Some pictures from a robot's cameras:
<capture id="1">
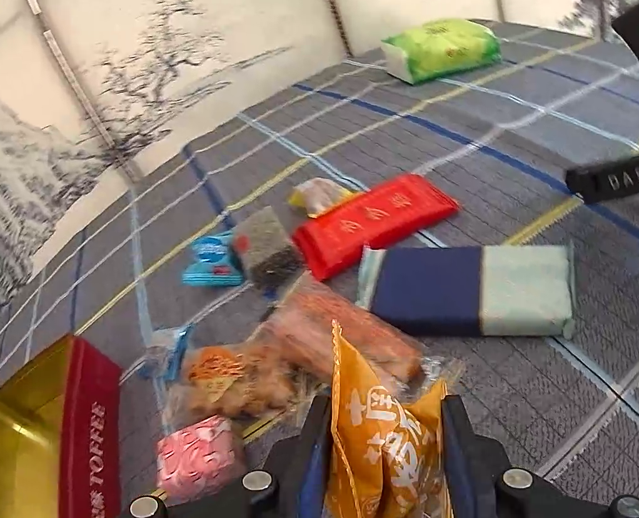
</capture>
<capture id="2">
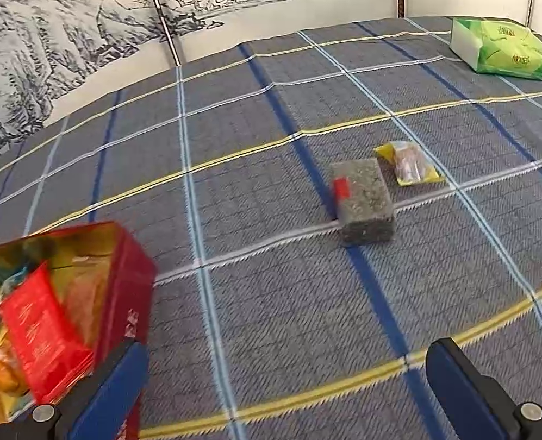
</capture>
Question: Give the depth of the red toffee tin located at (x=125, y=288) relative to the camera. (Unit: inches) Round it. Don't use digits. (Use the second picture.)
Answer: eight inches

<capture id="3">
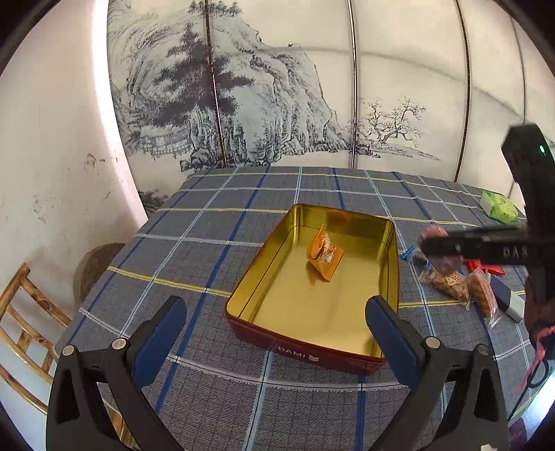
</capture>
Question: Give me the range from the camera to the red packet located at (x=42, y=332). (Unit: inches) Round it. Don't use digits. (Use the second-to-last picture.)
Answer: seven inches

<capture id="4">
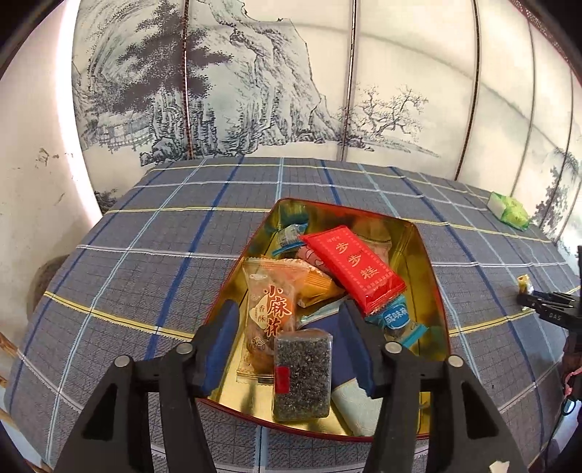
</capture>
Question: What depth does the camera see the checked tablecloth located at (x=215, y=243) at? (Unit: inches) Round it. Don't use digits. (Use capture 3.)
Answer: fifteen inches

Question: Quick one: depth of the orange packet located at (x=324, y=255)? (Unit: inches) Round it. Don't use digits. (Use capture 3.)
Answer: twelve inches

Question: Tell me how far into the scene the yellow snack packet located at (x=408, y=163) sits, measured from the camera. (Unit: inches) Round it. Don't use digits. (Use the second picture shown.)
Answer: nine inches

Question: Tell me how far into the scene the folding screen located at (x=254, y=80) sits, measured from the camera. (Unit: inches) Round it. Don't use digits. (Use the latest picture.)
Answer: twenty inches

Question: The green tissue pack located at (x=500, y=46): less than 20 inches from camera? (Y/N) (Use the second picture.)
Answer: Y

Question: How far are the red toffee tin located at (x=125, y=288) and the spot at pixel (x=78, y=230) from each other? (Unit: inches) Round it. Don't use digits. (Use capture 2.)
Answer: three inches

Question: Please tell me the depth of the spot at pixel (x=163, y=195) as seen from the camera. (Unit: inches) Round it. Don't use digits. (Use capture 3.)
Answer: thirty-five inches

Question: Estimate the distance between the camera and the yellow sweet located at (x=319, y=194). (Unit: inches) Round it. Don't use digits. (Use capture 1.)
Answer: eleven inches

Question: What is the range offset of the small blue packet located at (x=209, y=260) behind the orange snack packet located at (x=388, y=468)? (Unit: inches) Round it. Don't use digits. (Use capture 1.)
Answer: eight inches

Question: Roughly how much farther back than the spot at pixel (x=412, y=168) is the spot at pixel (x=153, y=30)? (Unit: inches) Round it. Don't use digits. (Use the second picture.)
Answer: twelve inches

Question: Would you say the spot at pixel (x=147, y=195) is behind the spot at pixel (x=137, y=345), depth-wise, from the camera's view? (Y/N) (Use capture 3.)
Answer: Y

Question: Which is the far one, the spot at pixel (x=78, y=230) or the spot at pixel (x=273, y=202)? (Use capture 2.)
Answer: the spot at pixel (x=273, y=202)

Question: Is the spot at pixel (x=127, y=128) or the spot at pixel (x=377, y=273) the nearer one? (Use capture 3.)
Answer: the spot at pixel (x=377, y=273)

